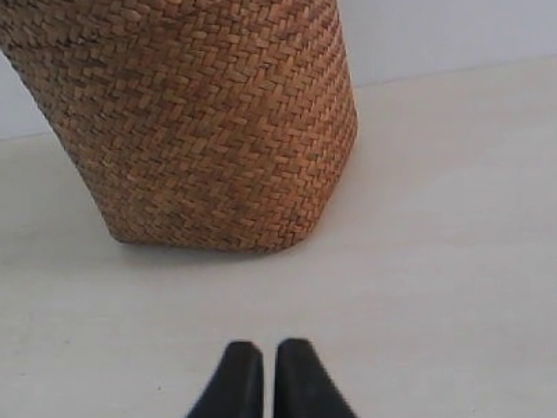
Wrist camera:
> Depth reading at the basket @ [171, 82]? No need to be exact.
15 inches.
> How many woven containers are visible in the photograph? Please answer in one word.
One
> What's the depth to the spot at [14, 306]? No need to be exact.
20 inches.
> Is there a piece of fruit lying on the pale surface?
No, there is no fruit on the pale surface.
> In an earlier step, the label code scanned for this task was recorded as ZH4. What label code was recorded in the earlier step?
Label code ZH4
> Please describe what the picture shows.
A brown woven basket stands on a pale surface before a light-coloured wall, with the dark tips of a gripper visible at the bottom edge.
